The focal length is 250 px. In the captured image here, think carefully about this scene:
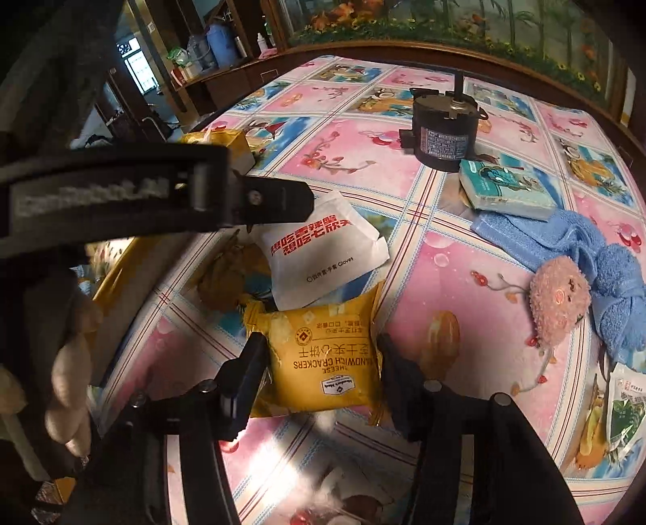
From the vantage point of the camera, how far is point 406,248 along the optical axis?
0.493 ft

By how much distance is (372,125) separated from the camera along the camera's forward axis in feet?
0.781

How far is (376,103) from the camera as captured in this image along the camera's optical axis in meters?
0.276

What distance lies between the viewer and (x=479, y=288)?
0.414 ft

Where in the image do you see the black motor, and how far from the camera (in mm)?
[440,125], 146 mm

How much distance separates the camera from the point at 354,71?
0.377 metres

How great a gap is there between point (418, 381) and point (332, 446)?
5.9 cm

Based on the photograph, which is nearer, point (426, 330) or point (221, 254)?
point (426, 330)

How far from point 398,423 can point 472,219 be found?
0.145 meters

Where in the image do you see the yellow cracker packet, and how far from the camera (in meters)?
(323, 359), 0.100 meters

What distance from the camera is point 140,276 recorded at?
0.162 metres

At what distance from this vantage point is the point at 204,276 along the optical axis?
6.88 inches

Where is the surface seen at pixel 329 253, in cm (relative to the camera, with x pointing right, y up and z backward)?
(0.6, 1.3, -14.9)

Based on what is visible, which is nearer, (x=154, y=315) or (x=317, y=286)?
(x=317, y=286)

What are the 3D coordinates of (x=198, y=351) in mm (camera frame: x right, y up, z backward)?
(-79, -50, -144)

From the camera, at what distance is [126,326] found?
16.0 cm

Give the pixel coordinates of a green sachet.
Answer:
(626, 416)

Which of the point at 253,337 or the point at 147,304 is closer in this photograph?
the point at 253,337

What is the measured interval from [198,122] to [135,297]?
1977mm

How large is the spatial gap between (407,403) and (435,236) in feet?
0.377
